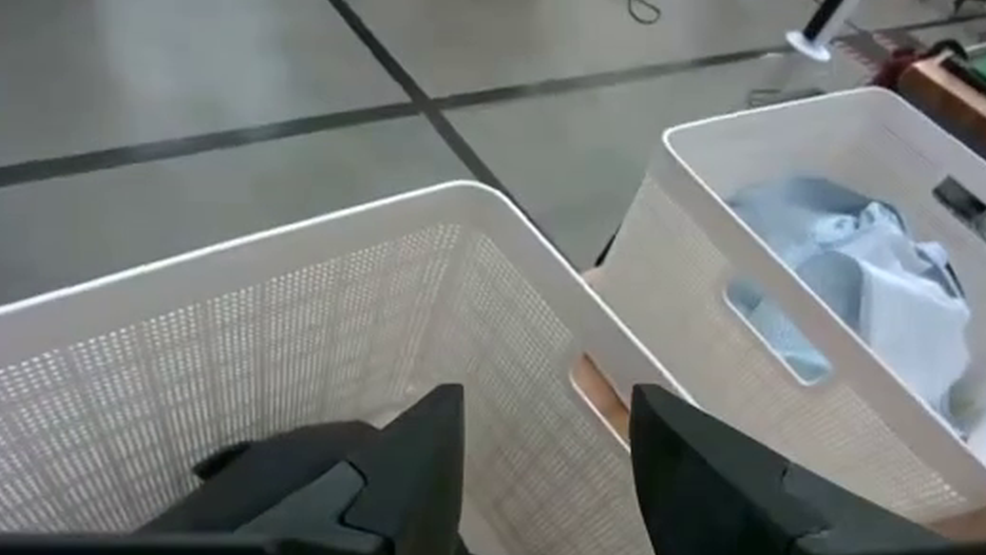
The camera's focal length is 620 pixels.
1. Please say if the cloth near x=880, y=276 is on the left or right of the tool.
Right.
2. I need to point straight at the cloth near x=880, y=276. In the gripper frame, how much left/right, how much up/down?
Right: 27.0 centimeters; down: 7.6 centimeters.
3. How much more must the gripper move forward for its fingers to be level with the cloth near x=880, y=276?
33.5 centimeters.
